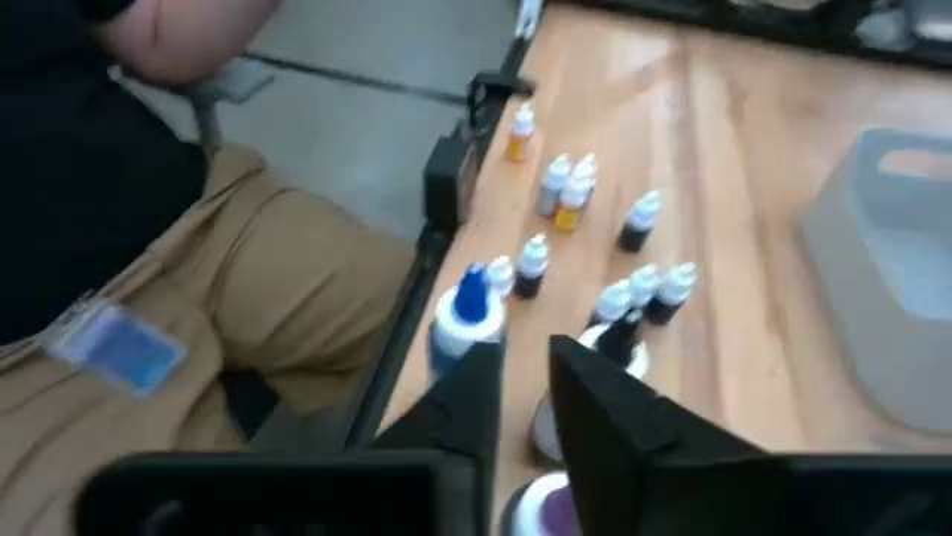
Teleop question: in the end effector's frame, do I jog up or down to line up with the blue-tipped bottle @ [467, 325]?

down

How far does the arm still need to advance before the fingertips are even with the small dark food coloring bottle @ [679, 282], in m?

approx. 0.17 m

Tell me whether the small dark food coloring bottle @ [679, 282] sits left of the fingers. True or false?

false

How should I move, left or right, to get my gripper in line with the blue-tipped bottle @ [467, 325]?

left

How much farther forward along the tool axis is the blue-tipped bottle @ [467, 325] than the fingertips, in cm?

approx. 7 cm

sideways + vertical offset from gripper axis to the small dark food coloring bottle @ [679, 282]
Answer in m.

right by 0.11 m and down by 0.05 m

